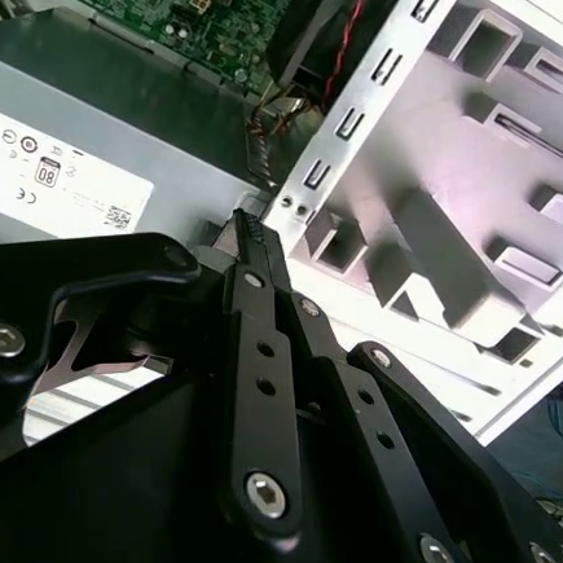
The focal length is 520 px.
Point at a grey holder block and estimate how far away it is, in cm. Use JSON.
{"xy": [478, 40], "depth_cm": 29.8}
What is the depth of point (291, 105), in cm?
28.6
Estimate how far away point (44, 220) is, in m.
0.22
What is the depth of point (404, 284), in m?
0.36
